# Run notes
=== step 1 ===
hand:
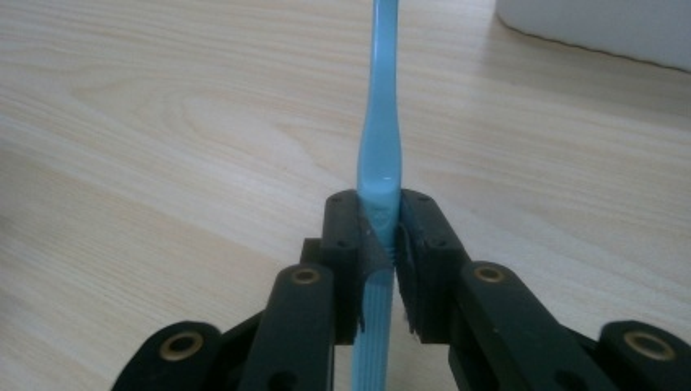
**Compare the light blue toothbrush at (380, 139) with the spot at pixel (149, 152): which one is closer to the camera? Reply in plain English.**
In the depth comparison of the light blue toothbrush at (380, 139) and the spot at pixel (149, 152), the closer one is the light blue toothbrush at (380, 139).

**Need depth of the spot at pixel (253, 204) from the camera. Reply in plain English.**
Looking through the camera, the spot at pixel (253, 204) is about 18.8 centimeters away.

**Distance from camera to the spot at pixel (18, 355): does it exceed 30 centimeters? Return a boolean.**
false

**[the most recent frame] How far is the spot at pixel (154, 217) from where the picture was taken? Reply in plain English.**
The spot at pixel (154, 217) sits 19.6 centimeters from the camera.

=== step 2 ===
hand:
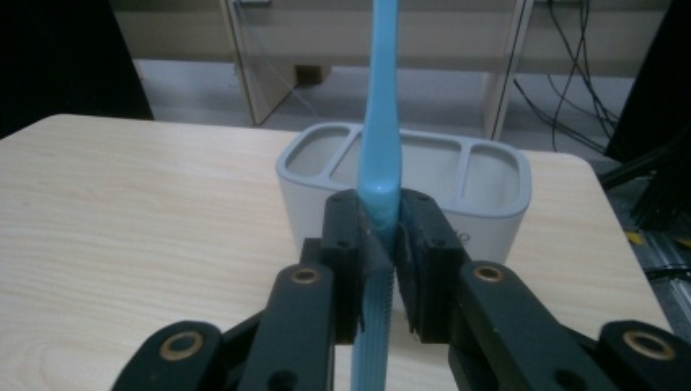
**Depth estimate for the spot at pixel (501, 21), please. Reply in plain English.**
The distance between the lens and the spot at pixel (501, 21) is 133.1 centimeters.

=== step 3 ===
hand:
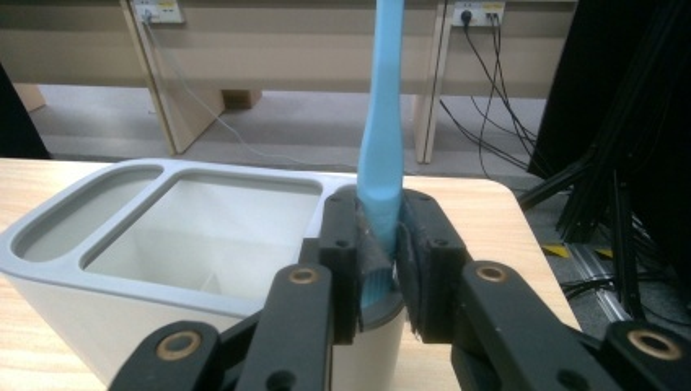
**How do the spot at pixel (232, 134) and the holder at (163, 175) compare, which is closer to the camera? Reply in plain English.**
Measured from the camera, the closer of the spot at pixel (232, 134) and the holder at (163, 175) is the holder at (163, 175).

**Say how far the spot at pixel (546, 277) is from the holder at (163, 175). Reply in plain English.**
The real-world distance between the spot at pixel (546, 277) and the holder at (163, 175) is approximately 26.1 centimeters.

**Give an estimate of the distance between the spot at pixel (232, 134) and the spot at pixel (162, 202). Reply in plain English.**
distance from the spot at pixel (232, 134) to the spot at pixel (162, 202) is roughly 184.1 centimeters

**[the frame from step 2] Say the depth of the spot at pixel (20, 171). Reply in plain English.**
Along the camera's viewing axis, the spot at pixel (20, 171) is 45.2 centimeters out.

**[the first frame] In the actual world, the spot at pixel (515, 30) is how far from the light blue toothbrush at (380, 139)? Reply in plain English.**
distance from the spot at pixel (515, 30) to the light blue toothbrush at (380, 139) is roughly 15.7 centimeters

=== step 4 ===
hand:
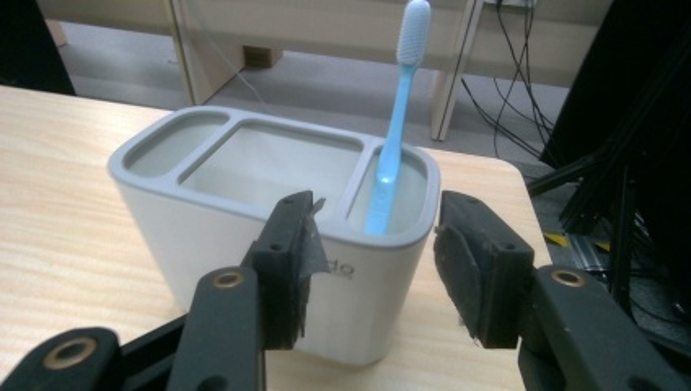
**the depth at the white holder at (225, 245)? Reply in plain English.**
The scene depth at the white holder at (225, 245) is 15.9 centimeters.

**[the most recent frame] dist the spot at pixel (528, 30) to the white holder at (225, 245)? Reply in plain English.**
Measured in 3D, the distance from the spot at pixel (528, 30) to the white holder at (225, 245) is 150.8 centimeters.

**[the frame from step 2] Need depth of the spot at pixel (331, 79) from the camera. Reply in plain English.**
In camera coordinates, the spot at pixel (331, 79) has a depth of 230.7 centimeters.

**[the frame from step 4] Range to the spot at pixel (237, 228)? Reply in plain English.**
Seen from the camera, the spot at pixel (237, 228) lies at a depth of 14.8 centimeters.

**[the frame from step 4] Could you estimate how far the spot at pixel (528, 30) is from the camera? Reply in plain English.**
The estimated depth of the spot at pixel (528, 30) from the camera is 130.9 centimeters.

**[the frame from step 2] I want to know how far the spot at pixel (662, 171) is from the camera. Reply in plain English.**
The spot at pixel (662, 171) appears at a camera distance of 109.8 centimeters.

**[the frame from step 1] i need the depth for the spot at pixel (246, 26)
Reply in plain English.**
Measured from the camera, the spot at pixel (246, 26) is 23.7 centimeters away.

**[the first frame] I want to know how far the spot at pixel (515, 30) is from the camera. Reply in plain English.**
The scene depth at the spot at pixel (515, 30) is 19.7 centimeters.

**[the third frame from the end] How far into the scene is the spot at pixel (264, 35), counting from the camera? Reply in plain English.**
The picture puts the spot at pixel (264, 35) at a depth of 156.9 centimeters.

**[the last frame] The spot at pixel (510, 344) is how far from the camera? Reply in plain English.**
Relative to the camera, the spot at pixel (510, 344) sits at a depth of 7.7 centimeters.

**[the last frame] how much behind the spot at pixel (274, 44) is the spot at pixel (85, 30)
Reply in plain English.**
The front-to-back separation from the spot at pixel (274, 44) back to the spot at pixel (85, 30) is 95.8 centimeters.

